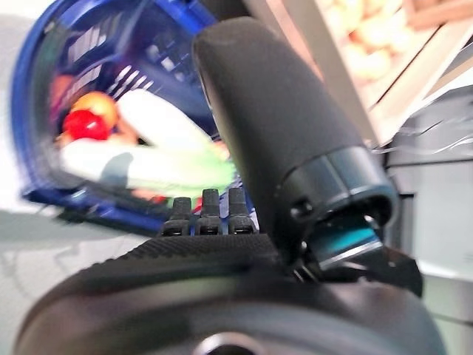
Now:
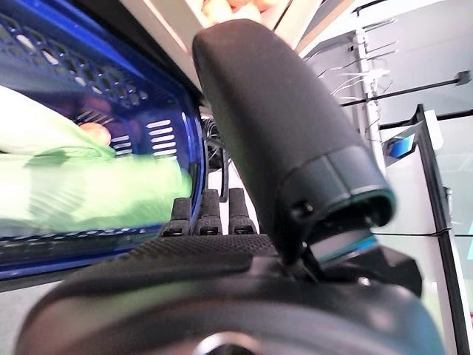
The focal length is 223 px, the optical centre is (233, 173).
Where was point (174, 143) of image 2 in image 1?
hidden
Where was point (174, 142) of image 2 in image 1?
hidden
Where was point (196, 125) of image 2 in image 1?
hidden
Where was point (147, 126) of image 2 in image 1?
hidden
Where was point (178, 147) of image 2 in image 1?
hidden
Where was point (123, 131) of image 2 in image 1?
hidden
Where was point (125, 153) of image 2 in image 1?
hidden
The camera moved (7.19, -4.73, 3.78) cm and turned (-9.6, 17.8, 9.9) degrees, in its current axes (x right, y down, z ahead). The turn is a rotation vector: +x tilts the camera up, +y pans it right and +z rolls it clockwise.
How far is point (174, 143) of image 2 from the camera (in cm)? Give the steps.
Same point in image 1: hidden, so can't triangulate
Depth by eye ~ 43.5 cm
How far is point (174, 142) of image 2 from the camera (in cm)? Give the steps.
Same point in image 1: hidden, so can't triangulate
Depth by eye ~ 43.5 cm
